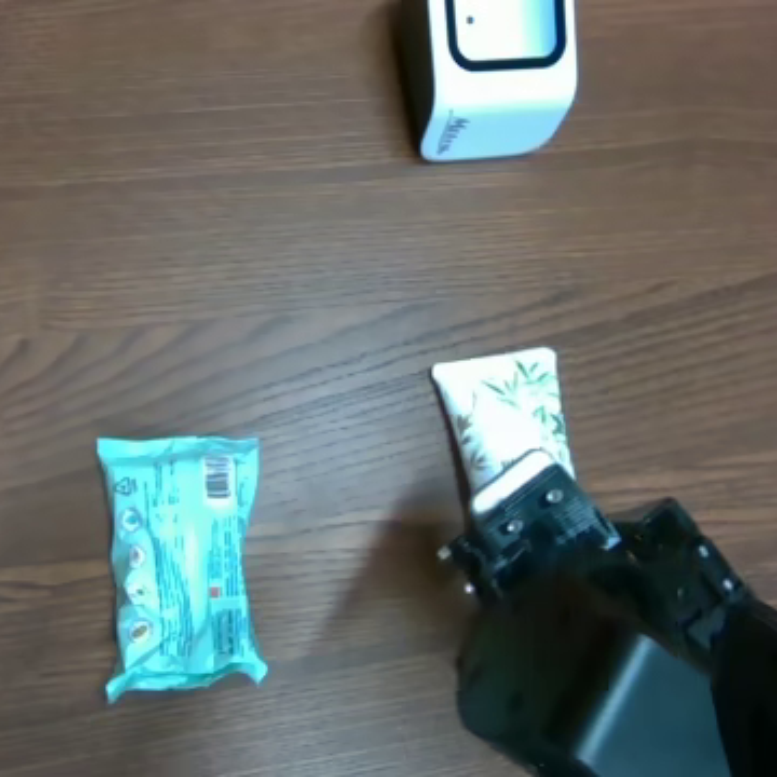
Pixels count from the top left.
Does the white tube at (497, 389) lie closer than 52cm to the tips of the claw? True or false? True
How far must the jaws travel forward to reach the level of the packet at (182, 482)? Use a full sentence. The gripper's remaining advance to be level with the packet at (182, 482) is 23.7cm.
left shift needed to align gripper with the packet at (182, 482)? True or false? True
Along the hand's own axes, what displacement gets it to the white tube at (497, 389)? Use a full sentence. Using the gripper's own axes, the move from the fingertips to the white tube at (497, 389) is 9.6cm right, 11.2cm down and 30.7cm forward.
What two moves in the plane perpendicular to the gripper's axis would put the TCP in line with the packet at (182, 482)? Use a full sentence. Aligning the claw with the packet at (182, 482) in the end effector's frame takes 8.1cm left and 13.2cm down.
